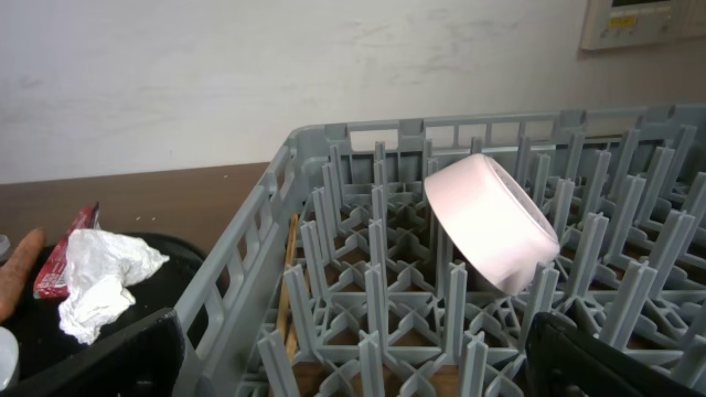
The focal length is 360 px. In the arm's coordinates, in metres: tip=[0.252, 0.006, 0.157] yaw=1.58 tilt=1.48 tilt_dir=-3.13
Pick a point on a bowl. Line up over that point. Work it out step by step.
Bowl: at (493, 224)
Where the gripper would land: below the picture
Offset right in the picture ~ 0.094 m
Offset up in the picture ~ 0.148 m
Picture right, in the arm's axes = (cos(yaw), sin(yaw)) = (cos(1.58), sin(1.58)) = (-0.009, 1.000)
Picture up, in the arm's axes = (-sin(yaw), cos(yaw)) = (-1.000, -0.009)
Move = offset right * picture right + offset up * picture up = 0.094 * (-0.009, 1.000) + 0.148 * (-1.000, -0.009) = (-0.149, 0.093) m
Goal = tip + move = (0.252, 0.006) + (-0.149, 0.093) = (0.103, 0.099) m
Length of the move = sqrt((-0.149)**2 + 0.093**2) = 0.176 m
Lined up already (within 0.02 m)? 0.176 >= 0.02, so no
